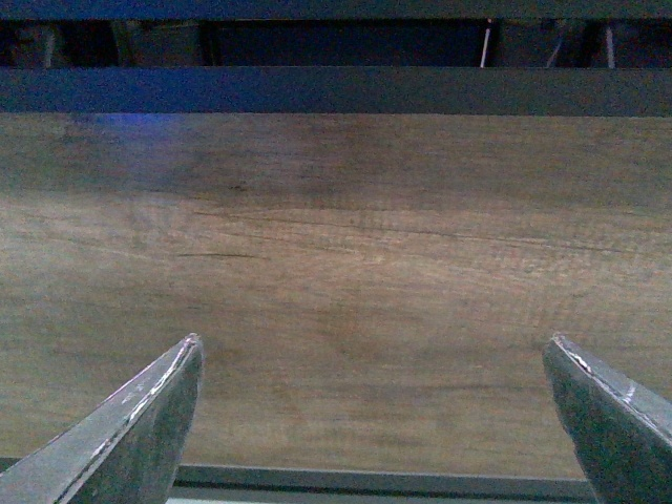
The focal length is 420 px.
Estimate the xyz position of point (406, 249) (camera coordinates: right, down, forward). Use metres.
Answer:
(0.058, -0.007, 0.345)

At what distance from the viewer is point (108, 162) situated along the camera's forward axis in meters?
0.323

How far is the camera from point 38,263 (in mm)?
370

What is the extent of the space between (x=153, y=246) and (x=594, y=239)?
0.363 m

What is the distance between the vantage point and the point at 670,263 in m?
0.335

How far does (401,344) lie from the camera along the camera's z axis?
1.292ft

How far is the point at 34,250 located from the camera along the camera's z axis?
1.196ft

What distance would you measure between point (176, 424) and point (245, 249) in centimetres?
27.3

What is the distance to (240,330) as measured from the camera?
1.297ft

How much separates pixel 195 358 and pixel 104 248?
0.313 m

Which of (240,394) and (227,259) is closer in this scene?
(227,259)

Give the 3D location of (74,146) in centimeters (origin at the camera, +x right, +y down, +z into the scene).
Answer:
(-20.2, -8.5, 31.9)

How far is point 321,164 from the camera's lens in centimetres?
31.6

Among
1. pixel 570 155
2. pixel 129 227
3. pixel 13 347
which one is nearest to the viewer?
pixel 570 155

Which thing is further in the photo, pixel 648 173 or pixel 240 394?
pixel 240 394

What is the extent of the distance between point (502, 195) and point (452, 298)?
0.099 m

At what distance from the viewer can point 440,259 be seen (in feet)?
1.142

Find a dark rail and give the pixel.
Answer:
(336, 91)
